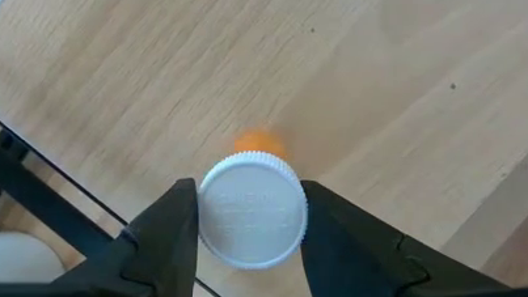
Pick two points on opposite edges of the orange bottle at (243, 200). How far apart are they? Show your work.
Physical size ~ 2.4 cm
Opposite edges: (198, 200), (305, 200)
Apparent size = 305 - 198 = 107 px
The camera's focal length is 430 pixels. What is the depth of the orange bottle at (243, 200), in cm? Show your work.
Depth = focal length * physical size / apparent size = 430 * 2.4 / 107 = 9.6 cm
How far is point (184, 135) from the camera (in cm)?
16.5
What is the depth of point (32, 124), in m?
0.170
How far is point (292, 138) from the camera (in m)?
0.162
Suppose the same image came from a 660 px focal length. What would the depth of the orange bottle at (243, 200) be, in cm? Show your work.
Depth = focal length * physical size / apparent size = 660 * 2.4 / 107 = 14.8 cm
